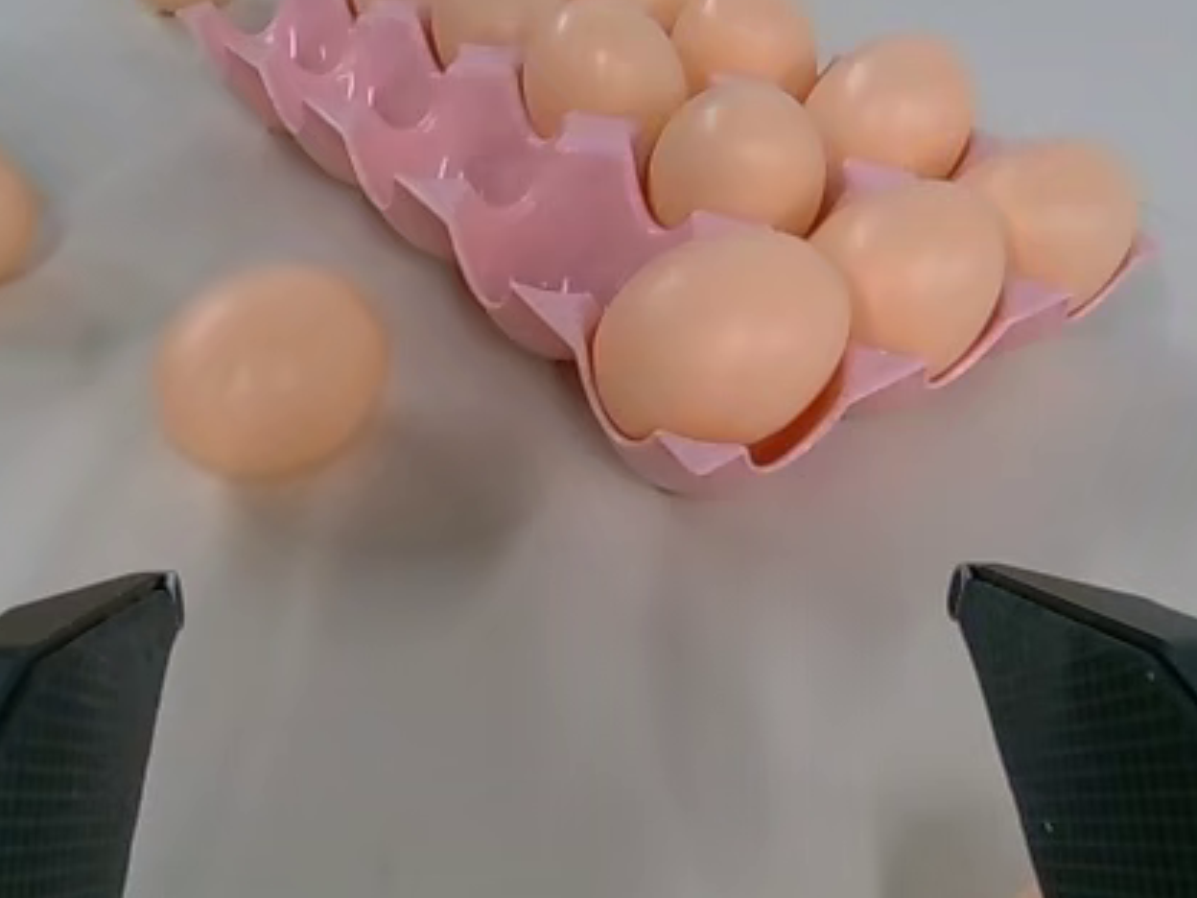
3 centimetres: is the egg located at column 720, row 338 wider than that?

yes

